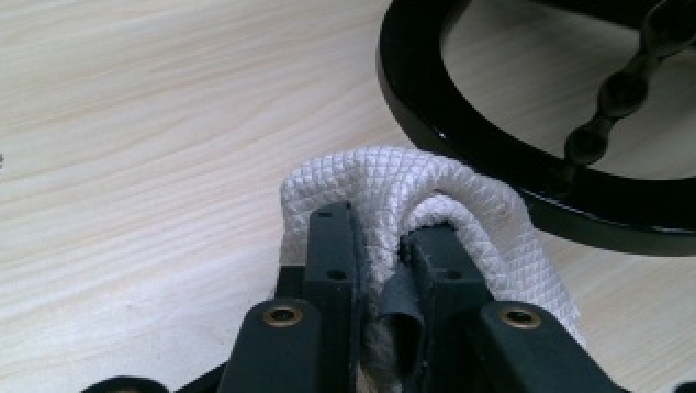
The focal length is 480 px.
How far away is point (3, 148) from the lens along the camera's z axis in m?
0.24

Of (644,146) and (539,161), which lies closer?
(539,161)

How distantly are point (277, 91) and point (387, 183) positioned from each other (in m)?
0.20

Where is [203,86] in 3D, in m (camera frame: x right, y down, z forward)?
(-0.087, -0.066, 0.285)

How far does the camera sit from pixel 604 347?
0.676 ft

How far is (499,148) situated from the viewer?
0.831ft

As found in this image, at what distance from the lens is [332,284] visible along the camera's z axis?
0.256 ft

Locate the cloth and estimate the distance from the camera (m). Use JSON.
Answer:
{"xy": [438, 192], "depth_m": 0.114}

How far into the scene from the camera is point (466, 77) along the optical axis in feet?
1.00

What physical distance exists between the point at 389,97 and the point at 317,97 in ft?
0.14

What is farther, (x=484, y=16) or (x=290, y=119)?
(x=484, y=16)

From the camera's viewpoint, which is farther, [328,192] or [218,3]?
[218,3]

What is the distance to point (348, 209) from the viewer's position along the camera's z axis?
0.11 metres

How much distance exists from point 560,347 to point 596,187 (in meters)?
0.20

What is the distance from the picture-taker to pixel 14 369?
0.18 m

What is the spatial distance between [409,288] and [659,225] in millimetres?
196

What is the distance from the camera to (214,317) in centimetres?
20.0

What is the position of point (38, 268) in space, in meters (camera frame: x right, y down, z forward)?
(-0.140, 0.033, 0.206)
